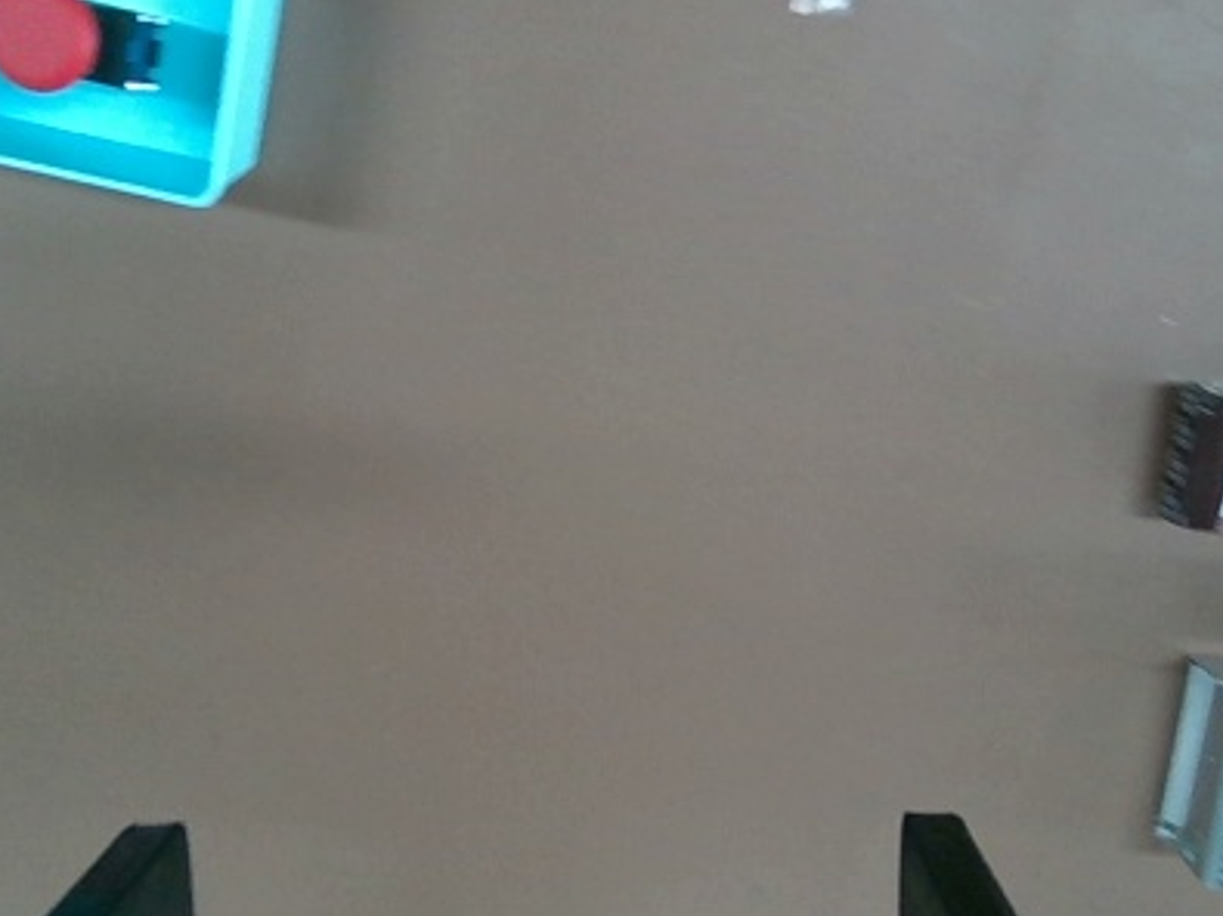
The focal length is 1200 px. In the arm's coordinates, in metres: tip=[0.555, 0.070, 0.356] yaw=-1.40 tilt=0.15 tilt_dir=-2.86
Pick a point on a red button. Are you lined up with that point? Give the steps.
Red button: pixel (44, 38)
Spot straight below the gripper: (589, 335)
Offset right in the image ≈ -0.183 m
Offset up in the image ≈ 0.124 m
Image right, in the arm's axes = (cos(yaw), sin(yaw)) = (cos(-1.40), sin(-1.40)) = (0.170, -0.985)
Image up, in the arm's axes = (-sin(yaw), cos(yaw)) = (0.985, 0.170)
Move = offset right × image right + offset up × image up = -0.183 × (0.170, -0.985) + 0.124 × (0.985, 0.170) = (0.091, 0.201) m
Target = tip + move = (0.555, 0.070) + (0.091, 0.201) = (0.646, 0.271) m
Distance to move = √(0.091² + 0.201²) = 0.221 m
Lined up (within 0.02 m)? 0.221 ≥ 0.02, so no
